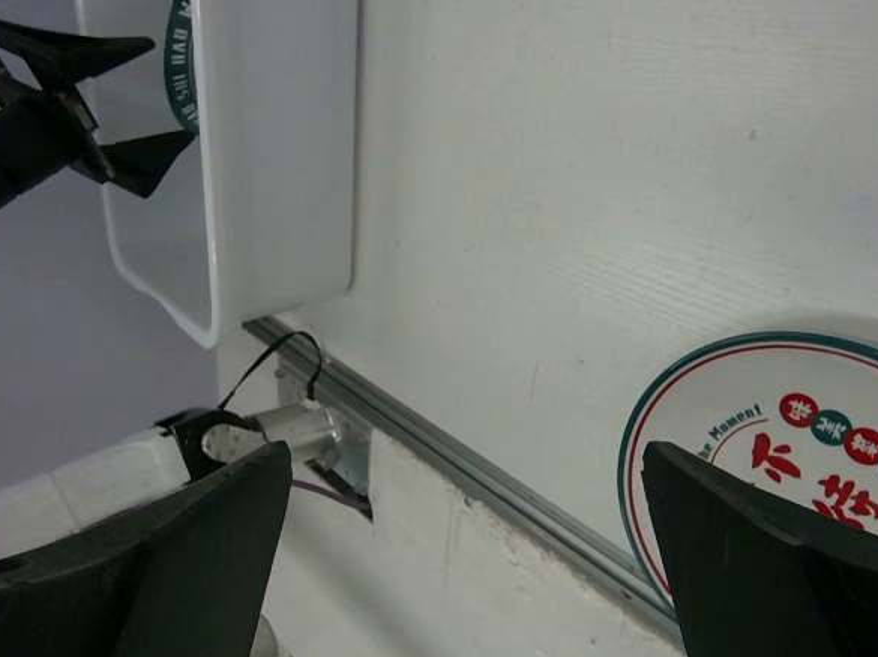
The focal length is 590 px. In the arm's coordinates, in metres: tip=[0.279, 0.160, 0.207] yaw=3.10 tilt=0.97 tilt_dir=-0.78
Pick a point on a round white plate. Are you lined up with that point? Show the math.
Round white plate: at (826, 420)
Going straight down, the gripper lands at: (772, 339)
Gap right in the picture ≈ 0.025 m
Gap up in the picture ≈ -0.039 m
Picture right, in the arm's axes = (cos(yaw), sin(yaw)) = (cos(3.10), sin(3.10)) = (-0.999, 0.042)
Picture up, in the arm's axes = (-sin(yaw), cos(yaw)) = (-0.042, -0.999)
Move = gap right * picture right + gap up * picture up = 0.025 * (-0.999, 0.042) + (-0.039) * (-0.042, -0.999) = (-0.023, 0.040) m
New position = tip + move = (0.279, 0.160) + (-0.023, 0.040) = (0.256, 0.200) m
Length of the move = sqrt((-0.023)^2 + 0.040^2) = 0.046 m
Lined up (within 0.02 m)? 0.046 >= 0.02, so no
